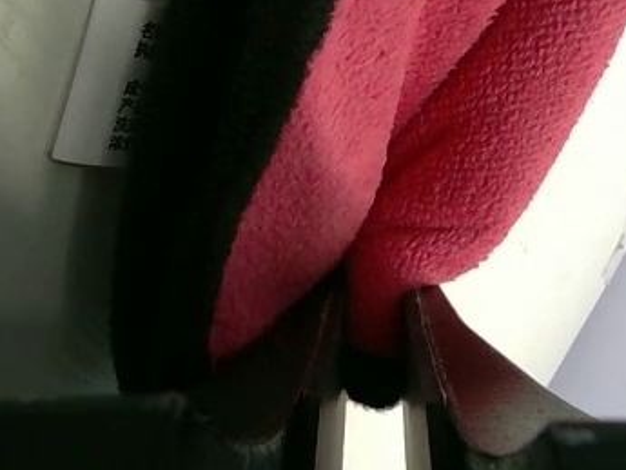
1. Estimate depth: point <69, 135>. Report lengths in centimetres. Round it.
About 9cm.
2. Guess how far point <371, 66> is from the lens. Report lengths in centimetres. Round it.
About 10cm.
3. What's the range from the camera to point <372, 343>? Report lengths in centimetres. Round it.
About 13cm.
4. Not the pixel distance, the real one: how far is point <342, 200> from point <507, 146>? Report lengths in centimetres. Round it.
About 3cm.
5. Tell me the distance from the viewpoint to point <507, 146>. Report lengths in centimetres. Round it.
About 12cm.
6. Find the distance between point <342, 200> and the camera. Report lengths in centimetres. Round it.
About 11cm.
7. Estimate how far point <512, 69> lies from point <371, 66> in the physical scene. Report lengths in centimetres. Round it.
About 3cm.
